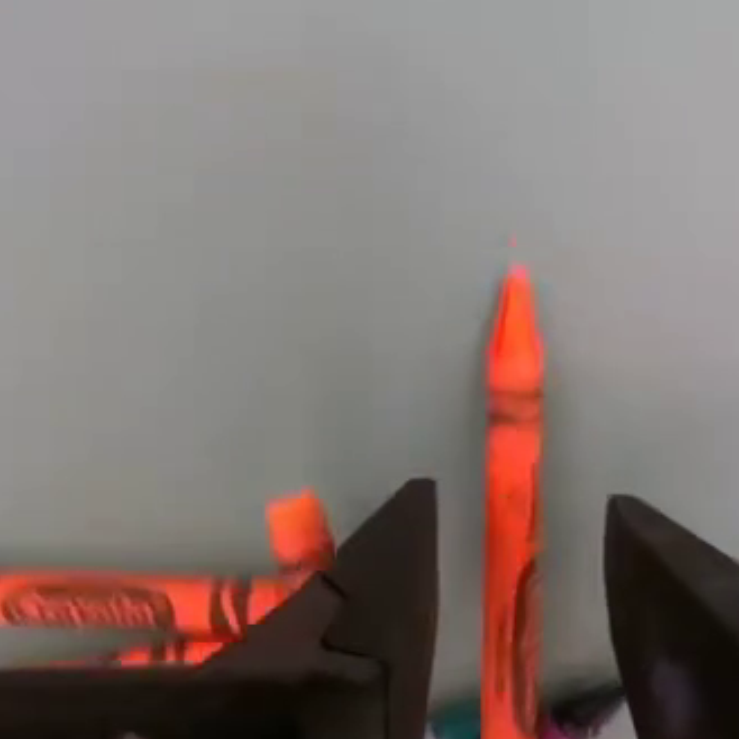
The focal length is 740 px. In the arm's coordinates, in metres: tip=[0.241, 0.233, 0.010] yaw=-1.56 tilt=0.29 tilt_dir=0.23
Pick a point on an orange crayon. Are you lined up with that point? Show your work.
Orange crayon: at (511, 481)
Where the gripper would land: (521, 525)
Offset right in the picture ≈ -0.002 m
Offset up in the picture ≈ 0.007 m
Picture right, in the arm's axes = (cos(yaw), sin(yaw)) = (cos(-1.56), sin(-1.56)) = (0.011, -1.000)
Picture up, in the arm's axes = (-sin(yaw), cos(yaw)) = (1.000, 0.011)
Move = offset right × picture right + offset up × picture up = -0.002 × (0.011, -1.000) + 0.007 × (1.000, 0.011) = (0.007, 0.002) m
Goal = tip + move = (0.241, 0.233) + (0.007, 0.002) = (0.248, 0.235) m
Length of the move = √(0.007² + 0.002²) = 0.007 m
Lined up (within 0.02 m)? 0.007 < 0.02, so yes
